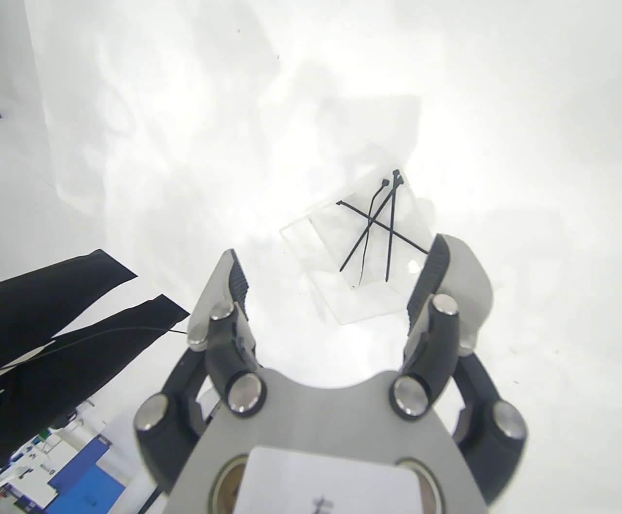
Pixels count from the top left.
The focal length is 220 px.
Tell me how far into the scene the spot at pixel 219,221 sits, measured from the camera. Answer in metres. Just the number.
0.221

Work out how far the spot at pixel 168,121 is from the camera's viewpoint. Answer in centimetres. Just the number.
19.2

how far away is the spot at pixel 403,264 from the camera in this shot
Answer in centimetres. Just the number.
18.0

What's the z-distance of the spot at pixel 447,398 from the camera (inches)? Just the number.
8.7

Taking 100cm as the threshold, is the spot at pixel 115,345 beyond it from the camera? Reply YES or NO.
NO

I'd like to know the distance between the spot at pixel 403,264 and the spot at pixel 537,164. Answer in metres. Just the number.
0.104

